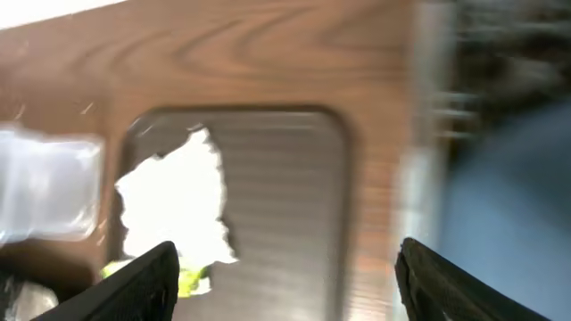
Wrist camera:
From the camera's viewpoint, the closer of point (556, 269) and point (348, 247) is point (556, 269).
In the real scene, point (272, 214) and point (542, 201) are separated by 220 millimetres, point to point.
The distance from the camera to point (371, 57) comes out to 297 millimetres.
Going straight from point (442, 228) to point (348, 247) covers 108 millimetres.
Of point (442, 228) and point (542, 201), the one farther from the camera is point (442, 228).
